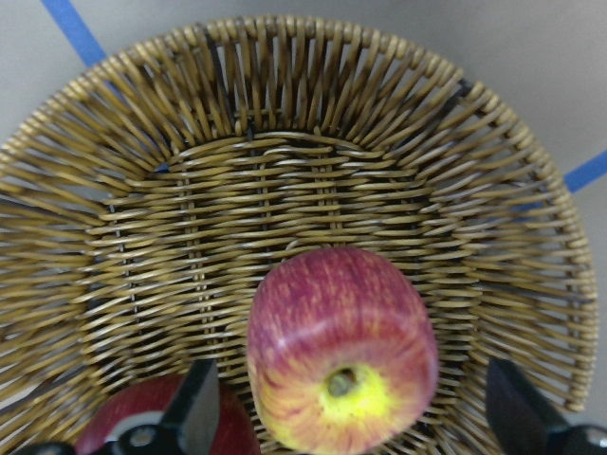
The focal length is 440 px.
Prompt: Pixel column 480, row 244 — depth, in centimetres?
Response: 20.0 centimetres

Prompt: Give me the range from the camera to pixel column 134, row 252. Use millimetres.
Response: 196 millimetres

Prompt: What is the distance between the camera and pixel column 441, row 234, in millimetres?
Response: 204 millimetres

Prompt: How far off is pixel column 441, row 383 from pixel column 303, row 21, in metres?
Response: 0.178 metres

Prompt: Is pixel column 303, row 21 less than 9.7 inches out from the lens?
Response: yes

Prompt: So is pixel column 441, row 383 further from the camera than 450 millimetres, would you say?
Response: no

